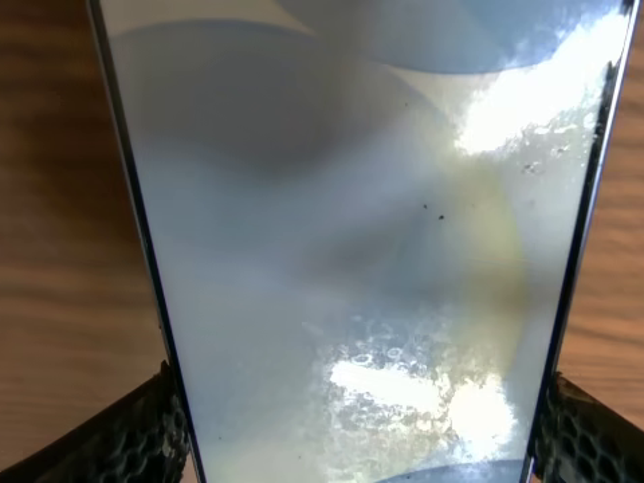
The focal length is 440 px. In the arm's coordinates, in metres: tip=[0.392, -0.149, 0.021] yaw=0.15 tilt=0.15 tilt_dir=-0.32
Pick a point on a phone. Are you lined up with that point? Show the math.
Phone: pixel (364, 136)
Spot straight below the gripper: (362, 396)
Offset right in the image ≈ 0.000 m
Offset up in the image ≈ 0.058 m
Image right, in the arm's axes = (cos(yaw), sin(yaw)) = (cos(0.15), sin(0.15)) = (0.989, 0.149)
Image up, in the arm's axes = (-sin(yaw), cos(yaw)) = (-0.149, 0.989)
Move = offset right × image right + offset up × image up = 0.000 × (0.989, 0.149) + 0.058 × (-0.149, 0.989) = (-0.009, 0.057) m
New position = tip + move = (0.392, -0.149) + (-0.009, 0.057) = (0.383, -0.092) m
Distance to move = √((-0.009)² + 0.057²) = 0.058 m
Lined up (within 0.02 m)? 0.058 ≥ 0.02, so no
